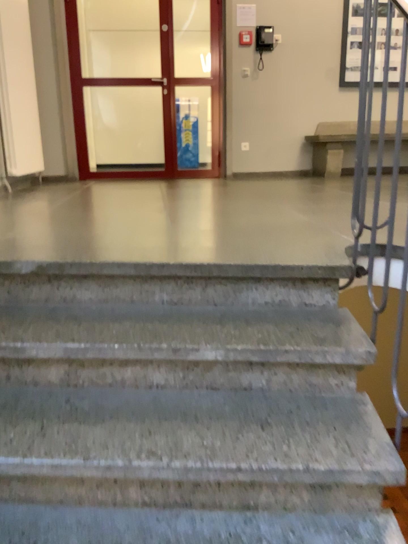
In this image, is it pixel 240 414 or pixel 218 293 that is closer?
pixel 240 414

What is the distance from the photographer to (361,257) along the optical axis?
56.2 inches

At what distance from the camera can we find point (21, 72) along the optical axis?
13.5 ft

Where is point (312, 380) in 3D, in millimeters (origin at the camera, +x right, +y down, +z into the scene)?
(329, 344, 1380)

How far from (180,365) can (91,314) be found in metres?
0.38

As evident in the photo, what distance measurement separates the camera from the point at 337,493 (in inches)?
45.2

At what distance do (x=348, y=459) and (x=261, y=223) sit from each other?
1.34m

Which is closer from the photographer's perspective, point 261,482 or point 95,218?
point 261,482

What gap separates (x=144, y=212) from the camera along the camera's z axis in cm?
265

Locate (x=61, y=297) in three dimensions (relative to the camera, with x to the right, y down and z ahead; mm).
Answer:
(-519, 115, 1682)

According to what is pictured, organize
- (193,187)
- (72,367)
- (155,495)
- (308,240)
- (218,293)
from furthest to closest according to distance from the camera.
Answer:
(193,187) → (308,240) → (218,293) → (72,367) → (155,495)

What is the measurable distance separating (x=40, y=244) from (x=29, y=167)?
2733 mm

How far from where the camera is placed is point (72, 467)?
1.10 m

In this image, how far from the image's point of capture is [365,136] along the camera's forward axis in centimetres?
133

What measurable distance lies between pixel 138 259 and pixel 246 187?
2.69 m

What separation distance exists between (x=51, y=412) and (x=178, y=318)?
1.57 ft

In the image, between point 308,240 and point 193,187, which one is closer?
point 308,240

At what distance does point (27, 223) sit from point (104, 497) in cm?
152

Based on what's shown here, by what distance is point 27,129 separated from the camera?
4.21 metres

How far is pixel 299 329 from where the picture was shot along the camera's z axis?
145 centimetres

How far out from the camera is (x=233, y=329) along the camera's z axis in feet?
4.74

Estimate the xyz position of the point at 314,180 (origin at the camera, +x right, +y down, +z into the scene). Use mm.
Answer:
(1055, -809, 4348)

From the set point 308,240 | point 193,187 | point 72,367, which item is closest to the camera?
point 72,367
